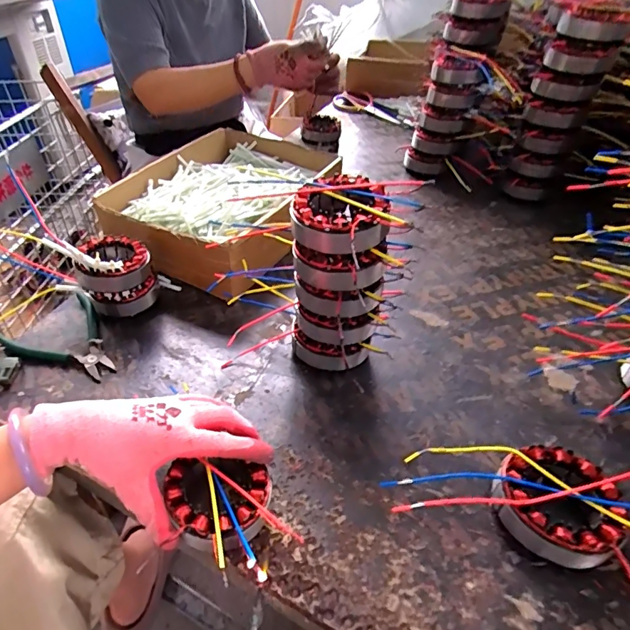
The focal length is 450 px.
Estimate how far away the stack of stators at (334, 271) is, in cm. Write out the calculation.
Edges: (339, 173), (339, 371)
True size: about 19.9 cm
Apparent size = 371 - 173 = 198 px
Distance from the camera = focal length * true size / apparent size = 450 * 19.9 / 198 = 45.2 cm
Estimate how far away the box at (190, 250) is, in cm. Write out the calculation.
Edges: (93, 208), (341, 160)
True size: about 39.1 cm
Apparent size = sqrt((341 - 93)^2 + (208 - 160)^2) = 253 px
Distance from the camera = focal length * true size / apparent size = 450 * 39.1 / 253 = 69.5 cm
